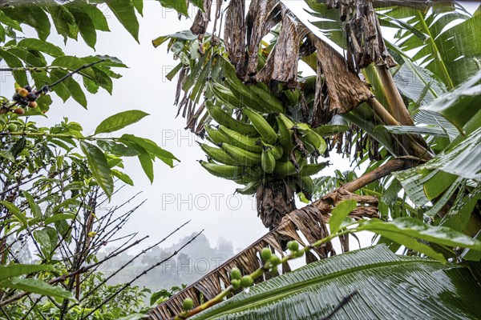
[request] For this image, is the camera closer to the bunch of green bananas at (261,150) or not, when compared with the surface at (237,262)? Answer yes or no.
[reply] no
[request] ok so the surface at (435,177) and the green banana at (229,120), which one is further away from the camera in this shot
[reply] the green banana at (229,120)
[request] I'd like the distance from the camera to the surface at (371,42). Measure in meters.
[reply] 1.589 meters
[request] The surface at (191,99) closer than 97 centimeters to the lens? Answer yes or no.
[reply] no
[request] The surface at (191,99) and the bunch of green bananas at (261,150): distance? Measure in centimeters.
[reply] 42.2 centimeters
